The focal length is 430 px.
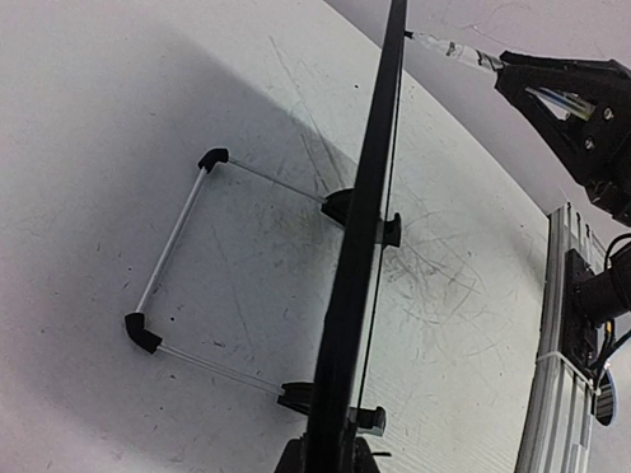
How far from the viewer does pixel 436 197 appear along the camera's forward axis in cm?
45.7

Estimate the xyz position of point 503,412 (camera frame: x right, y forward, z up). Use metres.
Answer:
(0.171, 0.350, -0.163)

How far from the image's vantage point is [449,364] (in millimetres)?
346

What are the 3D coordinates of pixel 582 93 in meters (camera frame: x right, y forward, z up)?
(0.143, 0.195, 0.077)

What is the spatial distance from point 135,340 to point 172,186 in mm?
115

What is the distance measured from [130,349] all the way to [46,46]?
0.26 meters

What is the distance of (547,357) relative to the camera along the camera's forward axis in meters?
0.42

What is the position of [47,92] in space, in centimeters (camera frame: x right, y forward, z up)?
(-20.1, 27.0, 10.7)

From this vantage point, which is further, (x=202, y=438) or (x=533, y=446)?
(x=533, y=446)

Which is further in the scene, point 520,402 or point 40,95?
point 520,402

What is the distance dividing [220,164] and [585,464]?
0.47 m

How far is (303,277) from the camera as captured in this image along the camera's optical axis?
1.028ft

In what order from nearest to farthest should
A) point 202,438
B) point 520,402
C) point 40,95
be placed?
1. point 202,438
2. point 40,95
3. point 520,402

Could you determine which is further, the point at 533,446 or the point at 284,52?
the point at 284,52

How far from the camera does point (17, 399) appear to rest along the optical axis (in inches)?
6.97

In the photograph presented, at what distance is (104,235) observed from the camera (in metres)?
0.25

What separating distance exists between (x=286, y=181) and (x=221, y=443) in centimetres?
20.9

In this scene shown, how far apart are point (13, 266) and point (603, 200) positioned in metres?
0.34

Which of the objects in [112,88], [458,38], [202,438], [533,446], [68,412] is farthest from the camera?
[458,38]

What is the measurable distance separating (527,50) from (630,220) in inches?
16.38

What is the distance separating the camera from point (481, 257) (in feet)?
1.47

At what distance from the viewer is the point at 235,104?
14.40 inches

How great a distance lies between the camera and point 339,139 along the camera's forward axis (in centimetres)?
41.6
